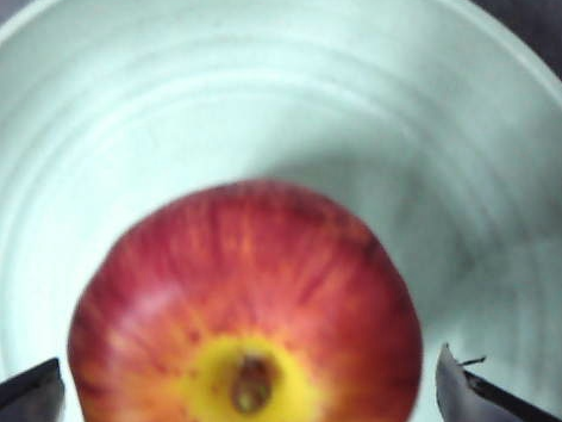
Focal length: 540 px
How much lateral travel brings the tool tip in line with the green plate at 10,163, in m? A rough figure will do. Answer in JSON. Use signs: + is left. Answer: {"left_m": 0.07}
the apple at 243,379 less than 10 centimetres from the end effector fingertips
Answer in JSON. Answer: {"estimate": true}
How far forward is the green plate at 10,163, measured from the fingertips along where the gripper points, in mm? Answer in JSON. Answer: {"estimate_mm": 37}
